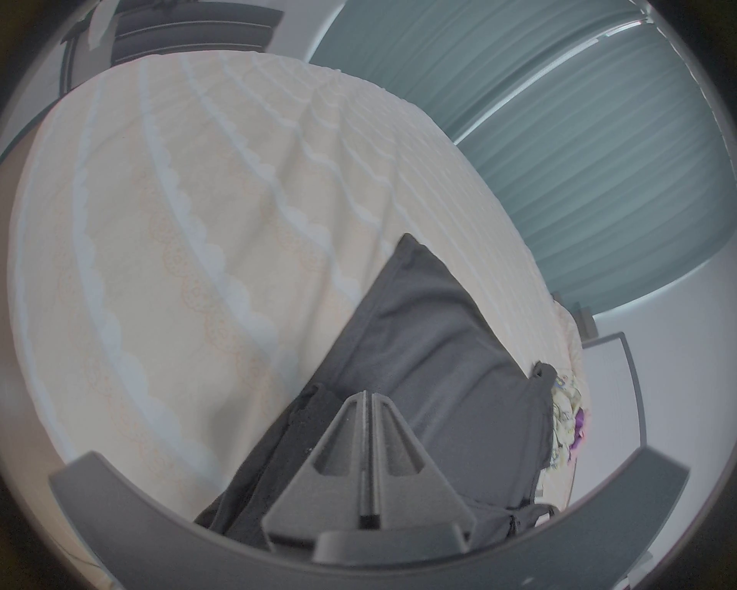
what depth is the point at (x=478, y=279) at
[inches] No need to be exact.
13 in.
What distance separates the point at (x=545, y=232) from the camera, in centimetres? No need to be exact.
109 cm.
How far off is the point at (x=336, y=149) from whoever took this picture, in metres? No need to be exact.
0.22 m.
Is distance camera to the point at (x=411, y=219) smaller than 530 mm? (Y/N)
Y.
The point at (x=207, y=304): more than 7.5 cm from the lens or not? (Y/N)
Y.
